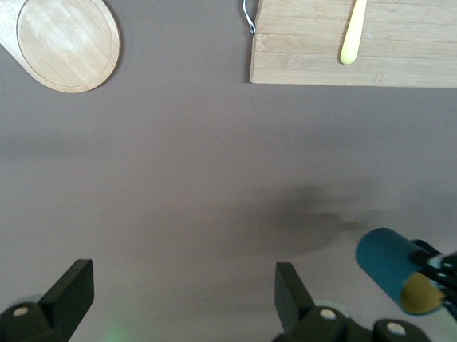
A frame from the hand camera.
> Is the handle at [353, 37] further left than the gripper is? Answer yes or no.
no
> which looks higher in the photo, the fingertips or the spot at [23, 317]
the fingertips
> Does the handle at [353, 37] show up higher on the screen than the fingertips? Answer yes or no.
yes
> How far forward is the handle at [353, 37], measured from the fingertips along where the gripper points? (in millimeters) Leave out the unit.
266
